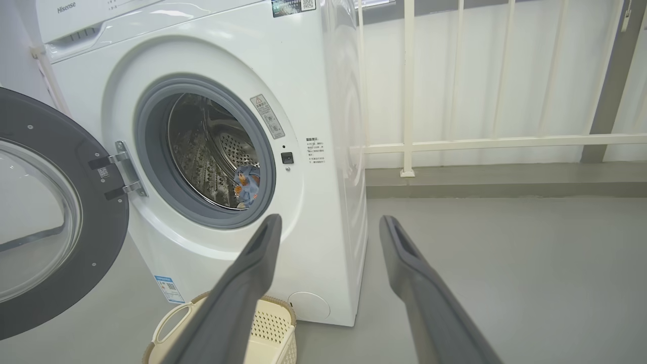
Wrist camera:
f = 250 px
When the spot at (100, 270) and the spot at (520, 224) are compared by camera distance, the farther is the spot at (520, 224).
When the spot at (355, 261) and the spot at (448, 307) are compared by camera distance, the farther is the spot at (355, 261).
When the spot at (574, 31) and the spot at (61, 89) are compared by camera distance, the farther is the spot at (574, 31).
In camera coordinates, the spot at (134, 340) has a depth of 69.1cm.
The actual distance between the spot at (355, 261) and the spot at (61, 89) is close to 77.0cm.
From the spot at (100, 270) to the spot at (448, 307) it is 73.2cm.
